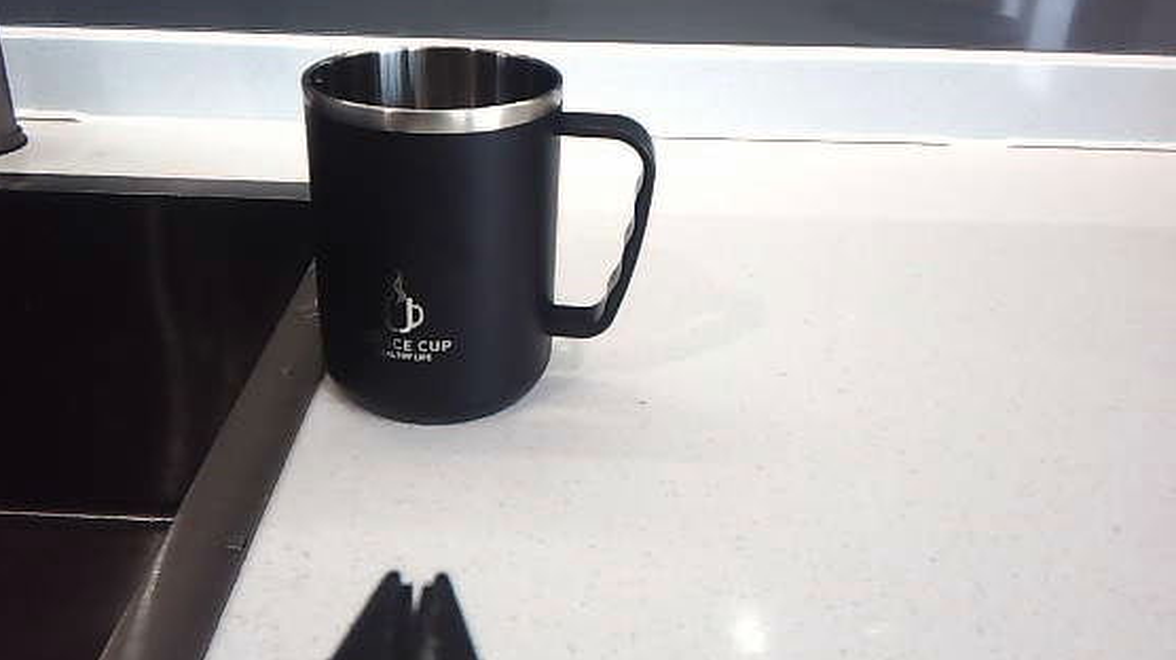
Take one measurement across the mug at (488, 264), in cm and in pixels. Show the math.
Real size ≈ 12.4 cm
Edge pixels: (473, 50), (499, 407)
Size in the image = √((499 - 473)² + (407 - 50)²) = 358 px
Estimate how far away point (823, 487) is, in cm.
29.5
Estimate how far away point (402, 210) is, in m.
0.287
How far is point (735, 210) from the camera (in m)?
0.498
